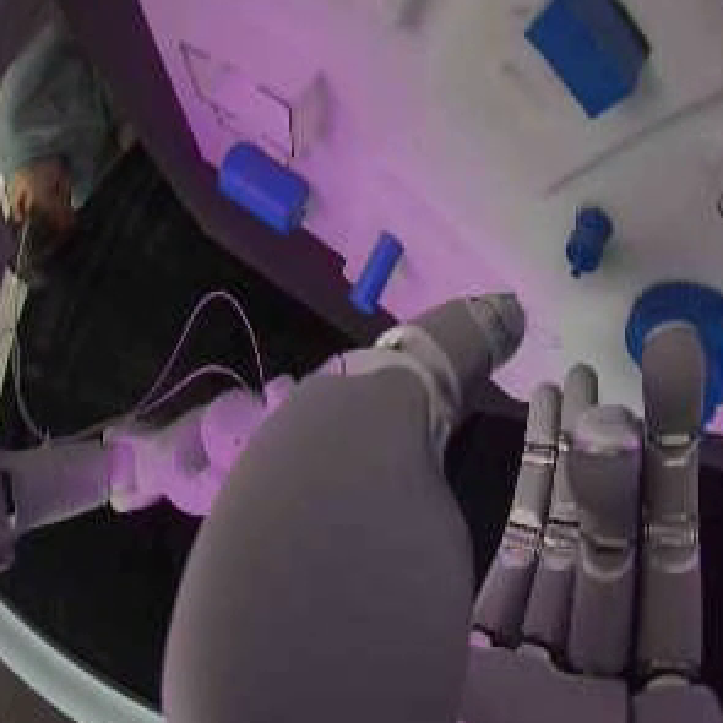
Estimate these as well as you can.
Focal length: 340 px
Q: Which one is deeper in the image, the spot at pixel (246, 150) or the spot at pixel (682, 246)?
A: The spot at pixel (246, 150).
Q: Distance between the spot at pixel (640, 229) and the spot at pixel (599, 145) please
Give it in cm. Round it.
A: 3 centimetres.
Q: Would you say the spot at pixel (711, 158) or the spot at pixel (599, 145) is farther from the camera?
A: The spot at pixel (599, 145).
Q: The spot at pixel (594, 104): more than 13 centimetres from the lens or not?
A: Nope.
